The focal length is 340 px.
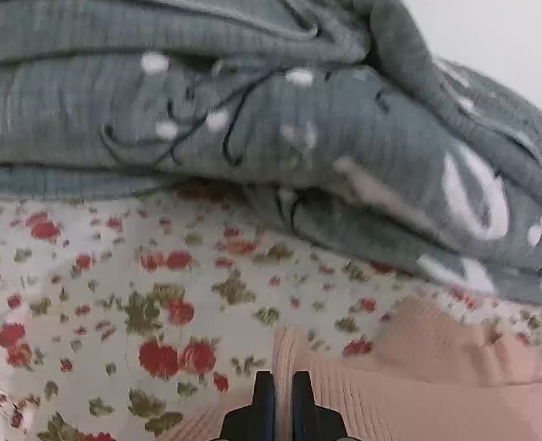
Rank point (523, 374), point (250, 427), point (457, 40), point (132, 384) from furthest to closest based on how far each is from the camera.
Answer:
point (457, 40) > point (523, 374) > point (132, 384) > point (250, 427)

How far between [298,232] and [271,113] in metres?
0.098

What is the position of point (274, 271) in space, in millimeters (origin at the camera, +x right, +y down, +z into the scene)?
(3, 36, 233)

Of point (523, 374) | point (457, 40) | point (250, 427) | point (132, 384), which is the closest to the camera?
point (250, 427)

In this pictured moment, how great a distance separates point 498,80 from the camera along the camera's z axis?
0.493 meters

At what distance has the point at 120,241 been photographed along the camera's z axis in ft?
0.743

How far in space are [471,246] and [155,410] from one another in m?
0.272

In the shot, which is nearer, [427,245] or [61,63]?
[61,63]

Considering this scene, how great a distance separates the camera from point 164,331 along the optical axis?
0.568 ft

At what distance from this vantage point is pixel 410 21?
0.796 feet

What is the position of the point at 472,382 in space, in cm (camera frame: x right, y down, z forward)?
(12.8, 9.5, 16.6)

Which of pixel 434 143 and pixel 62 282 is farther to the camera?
pixel 434 143

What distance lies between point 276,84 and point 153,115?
0.084 metres

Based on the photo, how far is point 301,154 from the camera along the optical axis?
22.7 centimetres

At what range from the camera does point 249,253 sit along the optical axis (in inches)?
9.62

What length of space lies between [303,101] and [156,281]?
151 millimetres

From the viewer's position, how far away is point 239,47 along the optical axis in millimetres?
224

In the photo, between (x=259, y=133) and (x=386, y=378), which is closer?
(x=386, y=378)

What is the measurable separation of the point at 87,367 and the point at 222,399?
0.071m

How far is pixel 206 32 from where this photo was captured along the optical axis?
21.4 cm

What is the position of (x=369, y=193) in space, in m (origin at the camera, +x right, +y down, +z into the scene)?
(0.071, -0.021, 0.240)

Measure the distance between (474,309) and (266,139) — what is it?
0.736 feet

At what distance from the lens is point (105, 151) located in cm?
22.5
